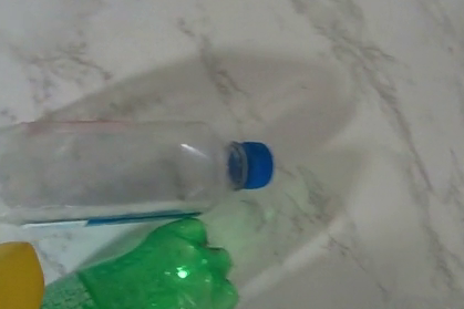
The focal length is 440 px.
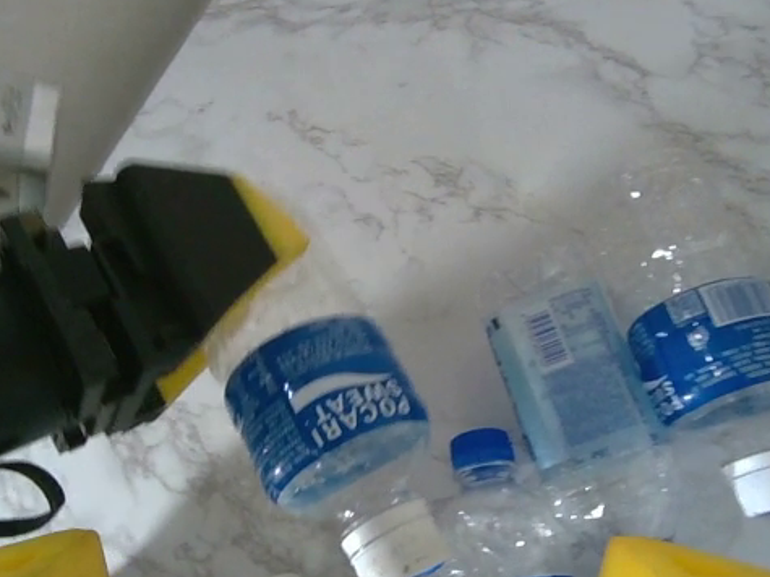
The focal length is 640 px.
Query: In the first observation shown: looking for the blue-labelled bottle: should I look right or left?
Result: left
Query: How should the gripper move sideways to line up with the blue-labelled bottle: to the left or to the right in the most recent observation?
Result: right
